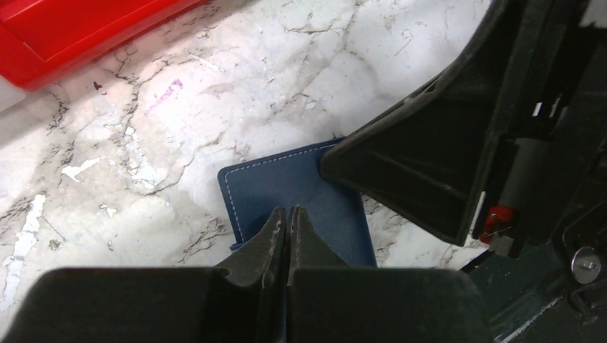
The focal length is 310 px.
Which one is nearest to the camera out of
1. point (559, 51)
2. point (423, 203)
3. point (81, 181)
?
point (559, 51)

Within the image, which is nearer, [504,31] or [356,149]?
[504,31]

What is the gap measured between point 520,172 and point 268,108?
129 millimetres

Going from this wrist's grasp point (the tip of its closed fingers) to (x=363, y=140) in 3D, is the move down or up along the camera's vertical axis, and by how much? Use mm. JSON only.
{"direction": "up", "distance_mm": 35}

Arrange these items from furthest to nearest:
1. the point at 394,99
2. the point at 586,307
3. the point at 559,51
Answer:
the point at 586,307, the point at 394,99, the point at 559,51

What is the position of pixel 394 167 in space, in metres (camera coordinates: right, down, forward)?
(0.039, -0.003, 0.137)

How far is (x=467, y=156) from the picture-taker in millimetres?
114

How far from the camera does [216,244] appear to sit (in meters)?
0.178

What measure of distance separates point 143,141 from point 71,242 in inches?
2.52

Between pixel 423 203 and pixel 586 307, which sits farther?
pixel 586 307

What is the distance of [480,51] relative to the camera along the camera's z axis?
9.3 cm

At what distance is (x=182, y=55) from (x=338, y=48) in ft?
0.301

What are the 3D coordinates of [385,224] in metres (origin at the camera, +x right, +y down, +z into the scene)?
(0.052, 0.033, 0.205)

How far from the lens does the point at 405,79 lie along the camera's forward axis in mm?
205

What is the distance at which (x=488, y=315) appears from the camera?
0.751 feet

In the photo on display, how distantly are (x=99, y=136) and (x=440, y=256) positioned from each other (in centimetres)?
22.4

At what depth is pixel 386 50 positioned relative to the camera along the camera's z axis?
20.0cm

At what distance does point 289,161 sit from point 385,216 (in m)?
0.078

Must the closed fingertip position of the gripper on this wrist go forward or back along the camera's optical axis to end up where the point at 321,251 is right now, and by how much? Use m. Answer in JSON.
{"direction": "back", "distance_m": 0.059}

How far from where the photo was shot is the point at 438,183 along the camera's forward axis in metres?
0.126

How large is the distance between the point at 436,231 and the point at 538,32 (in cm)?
7.9

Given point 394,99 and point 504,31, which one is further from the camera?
point 394,99

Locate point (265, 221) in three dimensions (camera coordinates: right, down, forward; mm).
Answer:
(-22, 25, 169)

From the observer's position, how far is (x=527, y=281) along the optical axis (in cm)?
23.6

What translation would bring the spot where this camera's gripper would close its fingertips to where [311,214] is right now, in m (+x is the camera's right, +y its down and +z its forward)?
(0.010, 0.003, 0.028)

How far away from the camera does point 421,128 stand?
0.398ft

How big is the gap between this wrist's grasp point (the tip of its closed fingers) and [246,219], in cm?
3.0
